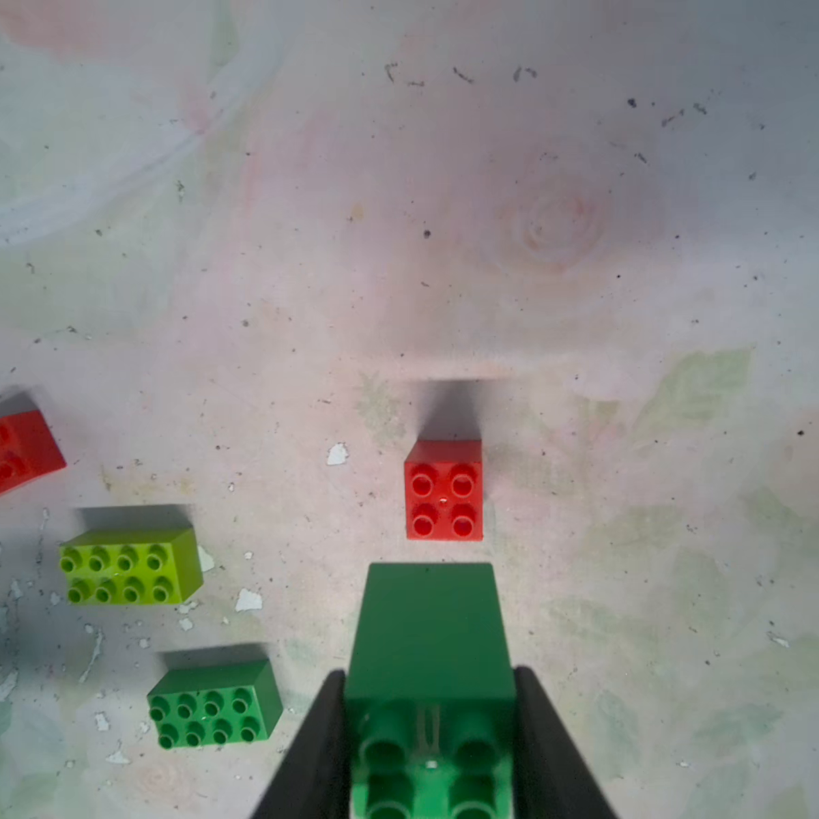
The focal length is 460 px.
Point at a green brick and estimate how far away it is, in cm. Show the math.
Position in the image: (211, 706)
Opposite edges: (149, 712), (279, 698)
Apparent span = sqrt((279 - 149)^2 + (712 - 698)^2) = 131 px
Actual span ≈ 7.0 cm
Distance = focal length * actual span / apparent span = 460 * 7.0 / 131 = 24.6 cm
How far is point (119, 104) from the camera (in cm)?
22.0
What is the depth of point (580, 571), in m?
0.229
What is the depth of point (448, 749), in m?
0.077
